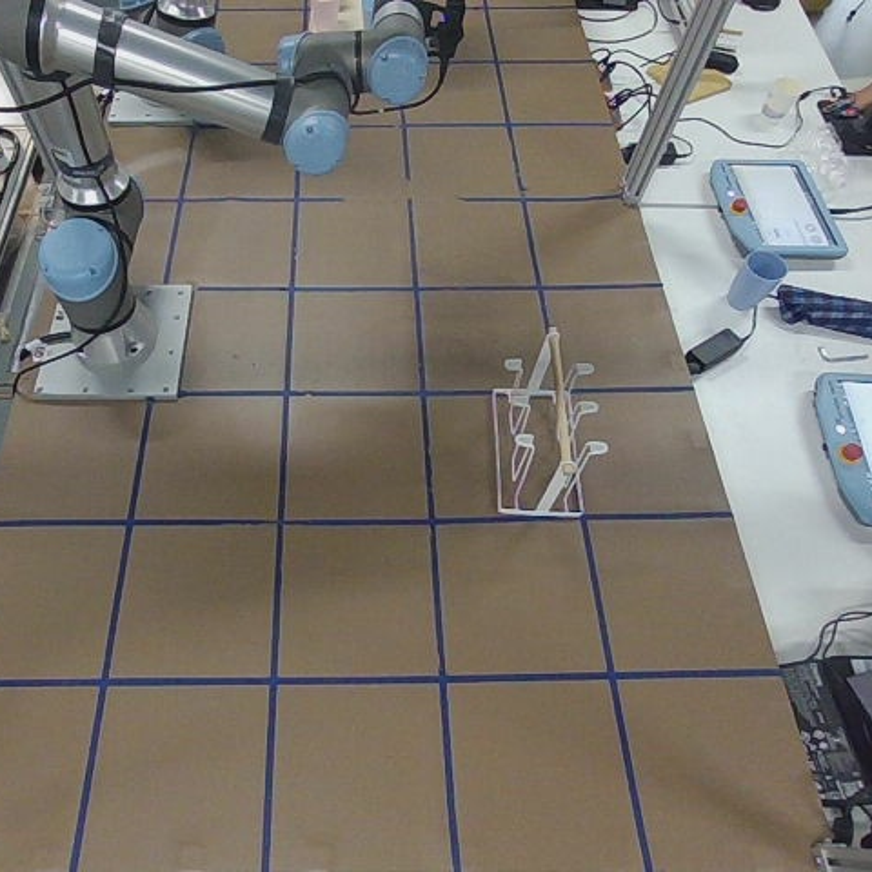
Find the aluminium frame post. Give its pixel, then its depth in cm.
(698, 40), 110.7 cm
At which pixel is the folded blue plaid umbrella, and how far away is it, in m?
(852, 315), 1.307 m
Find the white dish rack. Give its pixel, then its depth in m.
(544, 460), 1.107 m
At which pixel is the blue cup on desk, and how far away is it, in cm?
(760, 273), 130.1 cm
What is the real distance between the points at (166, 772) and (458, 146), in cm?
133.7
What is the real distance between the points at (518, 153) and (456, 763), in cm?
123.8
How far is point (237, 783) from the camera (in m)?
0.883
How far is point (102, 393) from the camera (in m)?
1.179
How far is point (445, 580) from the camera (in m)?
1.013
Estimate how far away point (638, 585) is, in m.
1.004
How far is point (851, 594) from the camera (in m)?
1.074
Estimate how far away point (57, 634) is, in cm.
97.9
